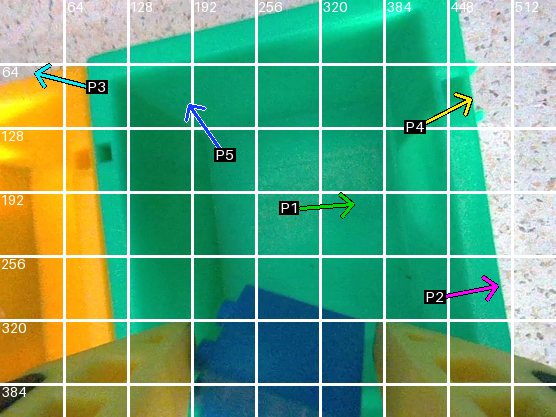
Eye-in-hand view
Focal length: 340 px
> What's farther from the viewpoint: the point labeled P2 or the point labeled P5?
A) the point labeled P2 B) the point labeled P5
B
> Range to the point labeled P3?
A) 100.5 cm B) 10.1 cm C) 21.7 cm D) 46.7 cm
C
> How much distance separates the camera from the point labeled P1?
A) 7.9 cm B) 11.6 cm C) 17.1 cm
C
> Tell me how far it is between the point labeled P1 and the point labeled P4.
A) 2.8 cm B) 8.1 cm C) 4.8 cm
B
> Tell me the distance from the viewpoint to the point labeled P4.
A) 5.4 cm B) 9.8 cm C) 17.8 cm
B
